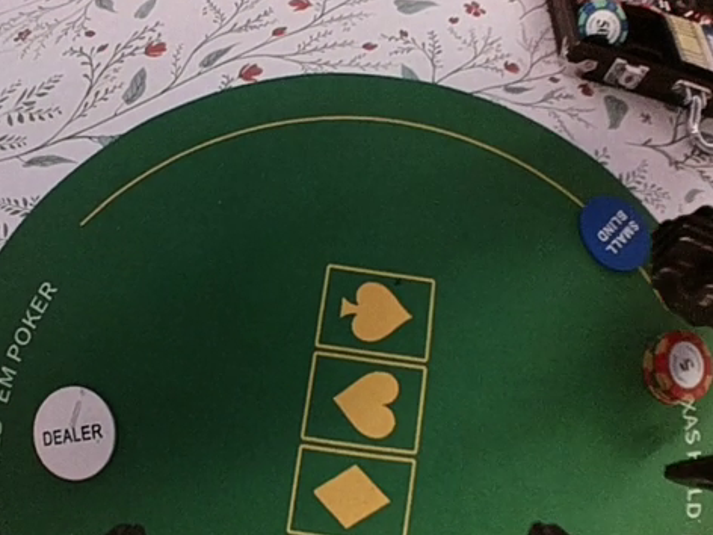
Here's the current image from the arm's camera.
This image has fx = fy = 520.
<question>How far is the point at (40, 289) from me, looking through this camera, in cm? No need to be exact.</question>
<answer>25</answer>
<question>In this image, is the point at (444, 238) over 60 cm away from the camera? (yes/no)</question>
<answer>No</answer>
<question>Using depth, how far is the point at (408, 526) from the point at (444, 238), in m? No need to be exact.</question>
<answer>0.15</answer>
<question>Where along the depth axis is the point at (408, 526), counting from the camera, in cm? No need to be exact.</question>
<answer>22</answer>
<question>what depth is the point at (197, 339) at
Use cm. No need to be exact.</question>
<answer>24</answer>
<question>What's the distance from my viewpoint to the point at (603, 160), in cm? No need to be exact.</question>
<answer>30</answer>
